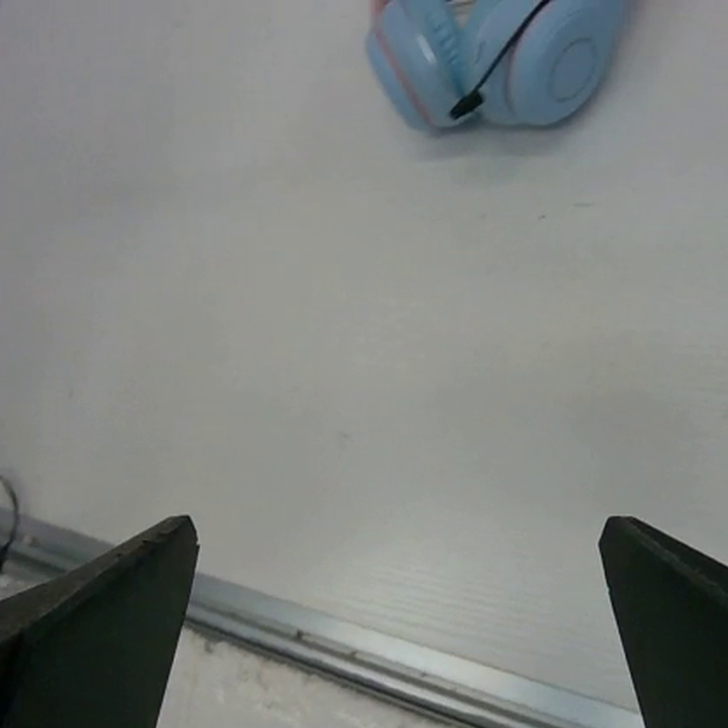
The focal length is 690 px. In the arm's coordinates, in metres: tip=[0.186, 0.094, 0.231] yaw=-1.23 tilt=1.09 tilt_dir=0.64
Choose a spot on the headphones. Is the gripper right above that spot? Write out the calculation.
Headphones: pixel (525, 61)
Spot straight below the gripper: (628, 532)
Gap right in the picture ≈ -0.022 m
Gap up in the picture ≈ 0.241 m
Picture right, in the arm's axes = (cos(yaw), sin(yaw)) = (cos(-1.23), sin(-1.23)) = (0.334, -0.942)
Picture up, in the arm's axes = (-sin(yaw), cos(yaw)) = (0.942, 0.334)
Move = gap right × picture right + gap up × picture up = -0.022 × (0.334, -0.942) + 0.241 × (0.942, 0.334) = (0.220, 0.101) m
Target = tip + move = (0.186, 0.094) + (0.220, 0.101) = (0.406, 0.195) m
Distance to move = √(0.220² + 0.101²) = 0.242 m
Lined up (within 0.02 m)? 0.242 ≥ 0.02, so no
